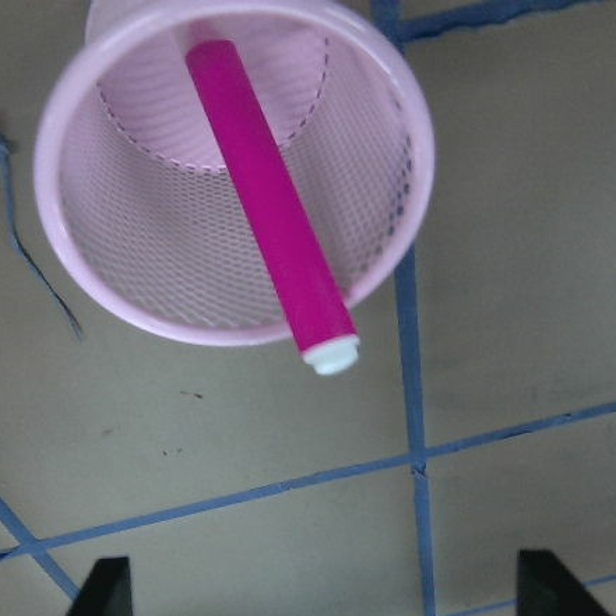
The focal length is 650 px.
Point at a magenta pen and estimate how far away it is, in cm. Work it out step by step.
Pixel: (263, 196)
Endpoints: (246, 217), (297, 195)
Size in the image = √((297 - 246)² + (217 - 195)²) = 56 px
Actual size ≈ 1.4 cm
Distance = focal length · actual size / size in the image = 650 · 1.4 / 56 = 16.2 cm
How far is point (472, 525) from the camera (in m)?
0.453
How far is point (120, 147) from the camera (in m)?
0.215
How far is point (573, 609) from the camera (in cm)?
11.9
